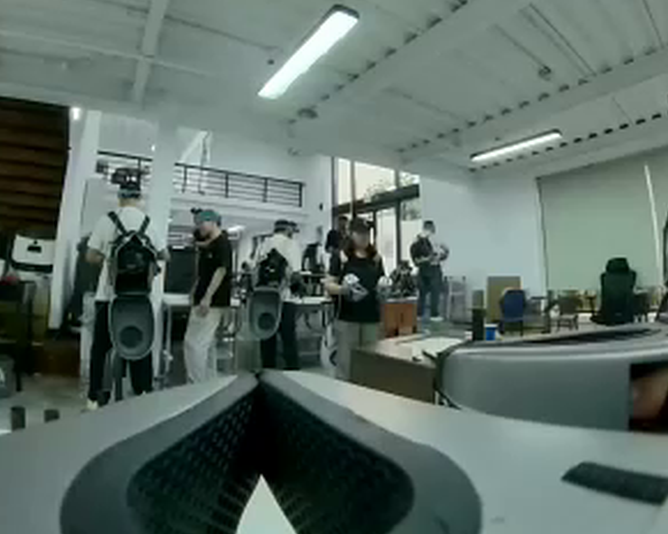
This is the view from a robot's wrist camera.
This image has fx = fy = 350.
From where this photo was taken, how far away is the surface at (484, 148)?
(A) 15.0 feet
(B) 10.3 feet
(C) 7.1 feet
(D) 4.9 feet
A
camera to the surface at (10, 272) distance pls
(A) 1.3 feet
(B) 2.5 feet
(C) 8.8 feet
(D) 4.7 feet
C
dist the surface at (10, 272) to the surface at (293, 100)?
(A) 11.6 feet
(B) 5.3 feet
A
